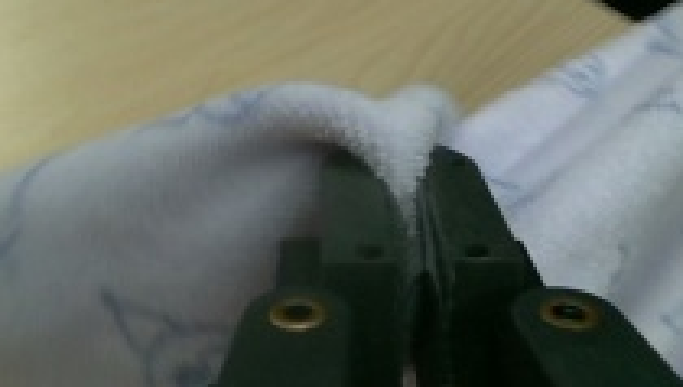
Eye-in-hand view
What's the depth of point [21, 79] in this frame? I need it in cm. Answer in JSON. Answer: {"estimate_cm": 33.1}
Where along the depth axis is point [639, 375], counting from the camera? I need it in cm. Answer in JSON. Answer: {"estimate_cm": 6.4}
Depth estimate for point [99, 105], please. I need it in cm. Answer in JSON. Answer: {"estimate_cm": 33.1}
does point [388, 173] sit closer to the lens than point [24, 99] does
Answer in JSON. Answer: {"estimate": true}
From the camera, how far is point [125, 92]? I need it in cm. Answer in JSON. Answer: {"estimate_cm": 34.0}
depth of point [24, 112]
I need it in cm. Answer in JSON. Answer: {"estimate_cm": 31.7}
